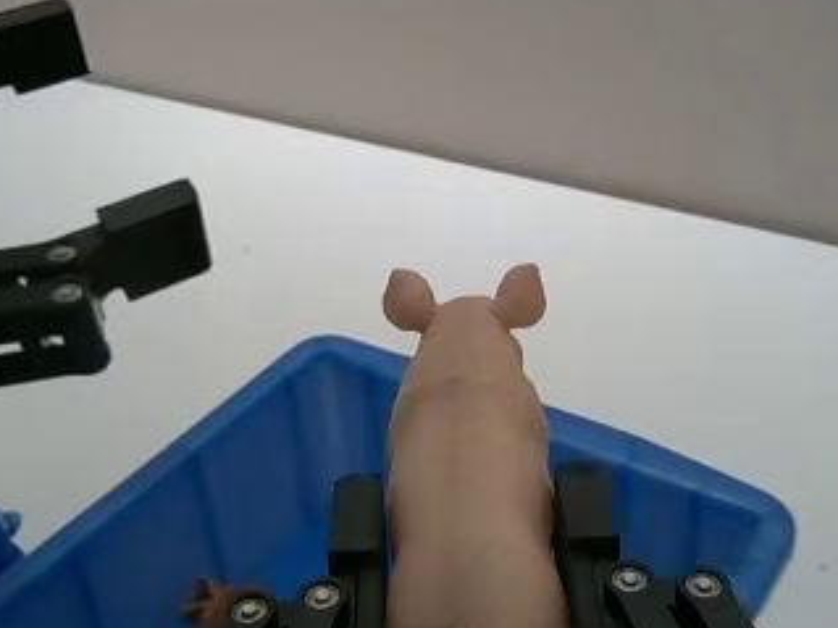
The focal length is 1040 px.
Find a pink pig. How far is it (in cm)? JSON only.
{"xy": [476, 608], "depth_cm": 13.9}
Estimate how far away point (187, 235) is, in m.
0.20
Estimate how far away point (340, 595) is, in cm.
14.0
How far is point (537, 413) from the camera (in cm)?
16.6
